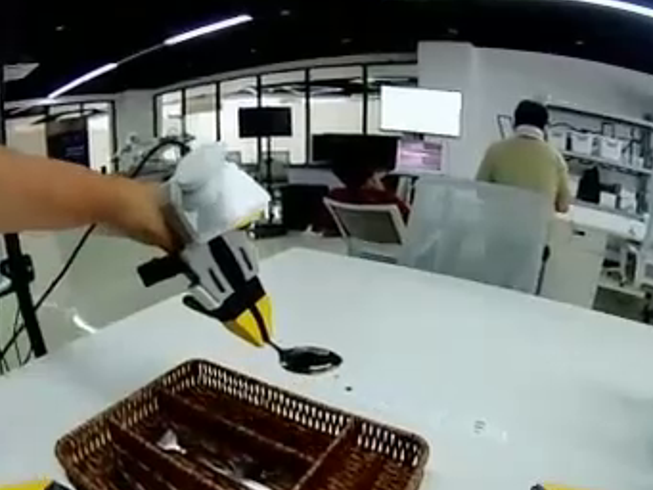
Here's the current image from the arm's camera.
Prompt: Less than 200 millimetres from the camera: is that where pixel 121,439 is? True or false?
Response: false

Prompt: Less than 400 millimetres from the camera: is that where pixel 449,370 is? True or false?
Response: false

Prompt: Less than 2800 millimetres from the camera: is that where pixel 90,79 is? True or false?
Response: false

